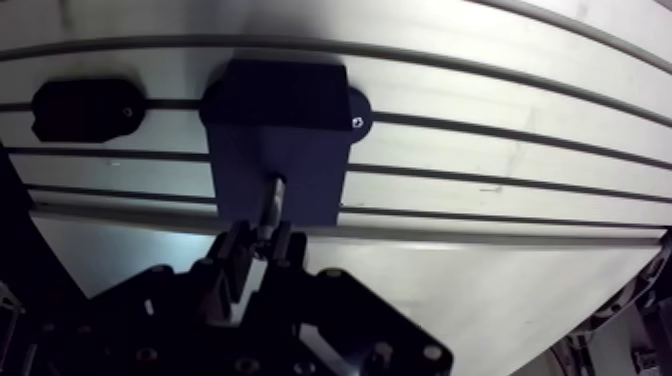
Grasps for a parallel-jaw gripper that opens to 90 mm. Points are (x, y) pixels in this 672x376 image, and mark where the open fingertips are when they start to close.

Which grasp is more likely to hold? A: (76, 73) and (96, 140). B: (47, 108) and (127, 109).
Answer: A

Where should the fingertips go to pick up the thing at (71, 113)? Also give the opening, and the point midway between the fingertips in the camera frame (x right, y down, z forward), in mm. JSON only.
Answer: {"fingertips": [[72, 65], [97, 147]], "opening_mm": 77, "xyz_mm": [-187, -68, 240]}

